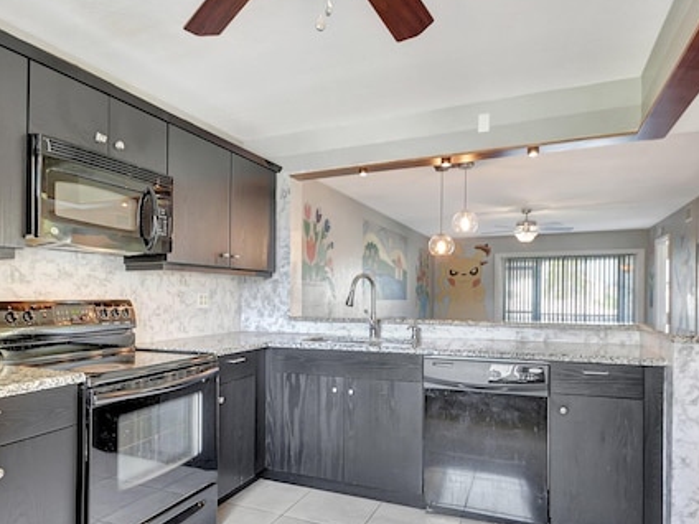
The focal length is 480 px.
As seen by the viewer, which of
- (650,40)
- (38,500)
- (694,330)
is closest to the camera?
(38,500)

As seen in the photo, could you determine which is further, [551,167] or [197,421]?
[551,167]

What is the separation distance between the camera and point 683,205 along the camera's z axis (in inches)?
233

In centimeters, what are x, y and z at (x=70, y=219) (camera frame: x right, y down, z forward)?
(-123, -18, 208)

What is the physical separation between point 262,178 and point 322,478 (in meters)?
2.10

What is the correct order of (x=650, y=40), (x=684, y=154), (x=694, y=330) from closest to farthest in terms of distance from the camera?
1. (x=650, y=40)
2. (x=684, y=154)
3. (x=694, y=330)

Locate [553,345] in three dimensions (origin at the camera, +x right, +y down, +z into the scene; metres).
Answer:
(1.21, 0.50, 2.90)

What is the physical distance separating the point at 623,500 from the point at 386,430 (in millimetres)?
1196

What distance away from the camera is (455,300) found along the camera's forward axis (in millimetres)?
9250

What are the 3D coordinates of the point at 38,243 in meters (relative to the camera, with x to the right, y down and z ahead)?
(-1.30, -0.08, 1.98)

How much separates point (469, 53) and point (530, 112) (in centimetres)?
72

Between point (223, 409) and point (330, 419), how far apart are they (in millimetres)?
644

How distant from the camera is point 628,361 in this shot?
2.32 metres

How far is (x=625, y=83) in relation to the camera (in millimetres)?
2774

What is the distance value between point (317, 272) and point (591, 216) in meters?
4.23

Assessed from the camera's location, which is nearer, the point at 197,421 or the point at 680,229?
the point at 197,421

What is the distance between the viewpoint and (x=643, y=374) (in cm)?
231

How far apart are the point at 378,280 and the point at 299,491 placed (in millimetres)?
3543

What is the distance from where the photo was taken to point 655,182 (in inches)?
183

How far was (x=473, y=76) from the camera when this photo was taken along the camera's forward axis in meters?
2.74

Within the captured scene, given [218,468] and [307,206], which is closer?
[218,468]

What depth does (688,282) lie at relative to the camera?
584 centimetres

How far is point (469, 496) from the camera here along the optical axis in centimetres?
258
